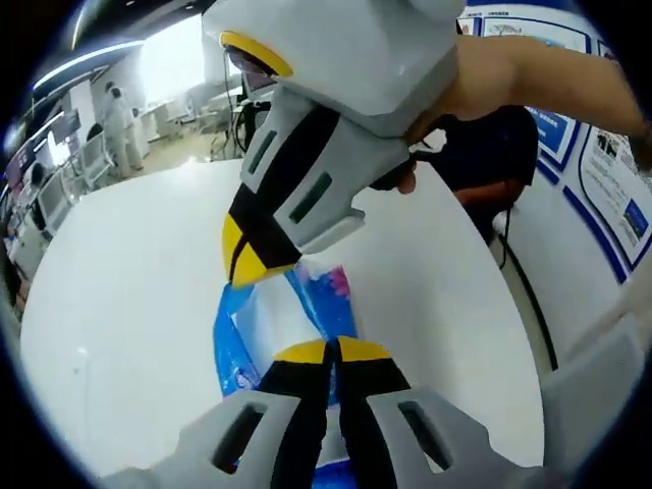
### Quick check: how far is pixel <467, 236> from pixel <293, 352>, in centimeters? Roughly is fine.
30 centimeters or so.

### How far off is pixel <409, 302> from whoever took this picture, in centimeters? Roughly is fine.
Approximately 21 centimeters.

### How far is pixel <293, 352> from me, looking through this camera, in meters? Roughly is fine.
About 0.09 meters.

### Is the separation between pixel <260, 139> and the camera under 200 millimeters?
yes

